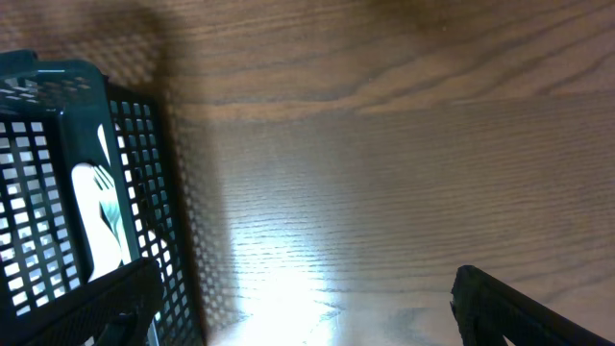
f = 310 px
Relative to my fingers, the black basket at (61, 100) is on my left.
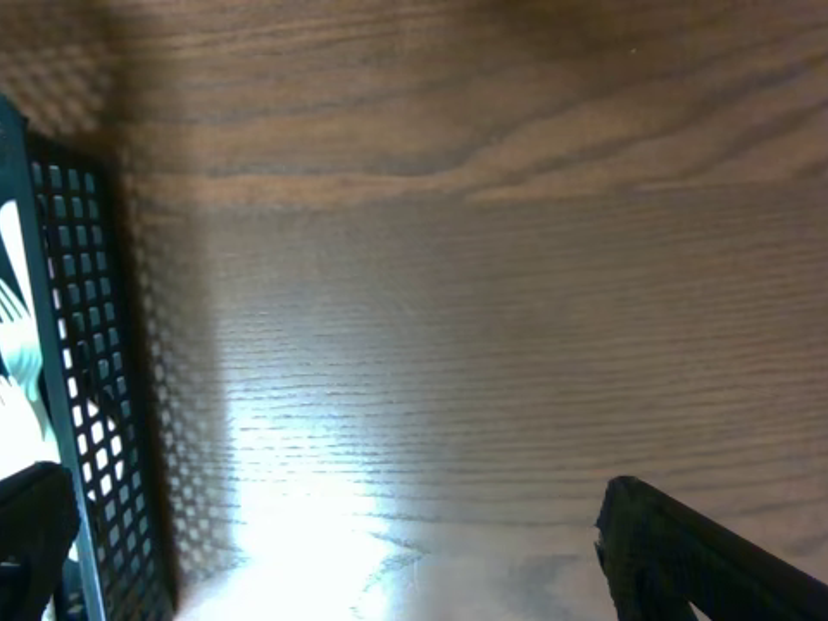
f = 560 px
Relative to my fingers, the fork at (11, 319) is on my left.
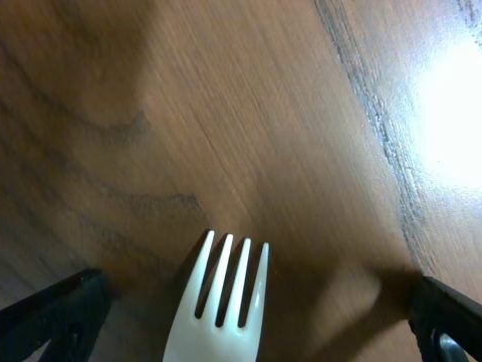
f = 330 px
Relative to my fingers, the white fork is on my left.
